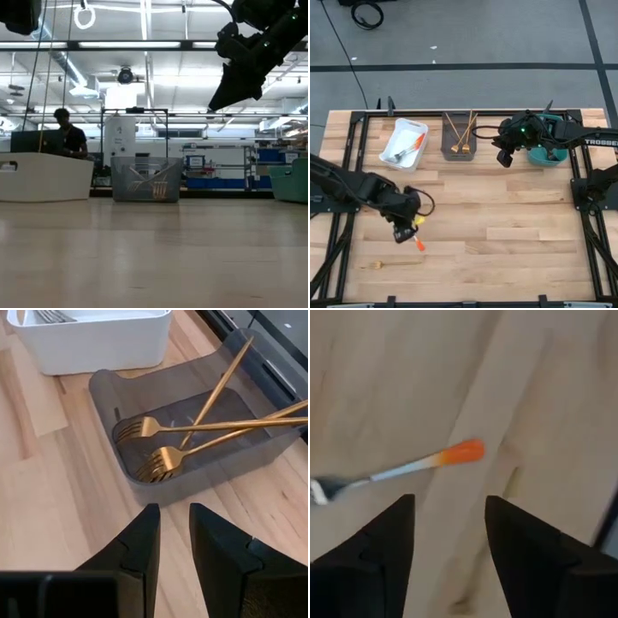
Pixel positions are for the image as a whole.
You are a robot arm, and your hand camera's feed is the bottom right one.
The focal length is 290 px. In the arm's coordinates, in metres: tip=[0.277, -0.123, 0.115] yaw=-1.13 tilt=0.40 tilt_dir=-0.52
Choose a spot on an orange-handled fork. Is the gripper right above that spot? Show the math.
Orange-handled fork: at (382, 473)
Where the gripper would land: (391, 466)
Gap right in the image ≈ -0.006 m
Gap up in the image ≈ -0.005 m
Image right, in the arm's axes = (cos(yaw), sin(yaw)) = (cos(-1.13), sin(-1.13)) = (0.427, -0.904)
Image up, in the arm's axes = (-sin(yaw), cos(yaw)) = (0.904, 0.427)
Move = gap right × image right + gap up × image up = -0.006 × (0.427, -0.904) + (-0.005) × (0.904, 0.427) = (-0.007, 0.003) m
Target = tip + move = (0.277, -0.123) + (-0.007, 0.003) = (0.270, -0.120) m
Length of the move = √((-0.007)² + 0.003²) = 0.008 m
Lined up (within 0.02 m)? 0.008 < 0.02, so yes
